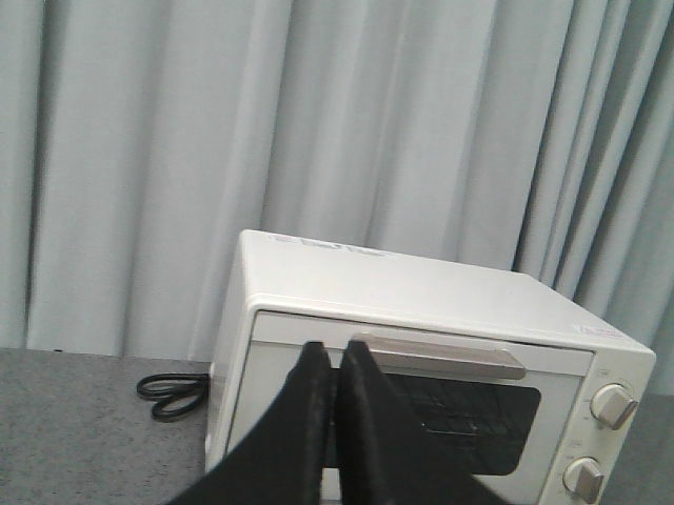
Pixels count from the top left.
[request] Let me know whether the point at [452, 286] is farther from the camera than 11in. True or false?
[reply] True
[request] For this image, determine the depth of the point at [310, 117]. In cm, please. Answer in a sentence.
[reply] The point at [310, 117] lies at roughly 65.1cm from the camera.
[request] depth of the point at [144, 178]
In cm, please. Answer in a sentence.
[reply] From where the picture was taken, the point at [144, 178] is about 61.3cm away.
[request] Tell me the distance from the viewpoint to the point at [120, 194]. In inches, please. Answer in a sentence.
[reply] From the viewpoint of this photo, the point at [120, 194] is 23.5in away.
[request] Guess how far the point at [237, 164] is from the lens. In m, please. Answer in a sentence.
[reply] The point at [237, 164] has a depth from the camera of 0.613m.
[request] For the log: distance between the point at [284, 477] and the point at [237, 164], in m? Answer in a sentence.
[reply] The point at [237, 164] lies at a distance from the point at [284, 477] of about 0.572m.
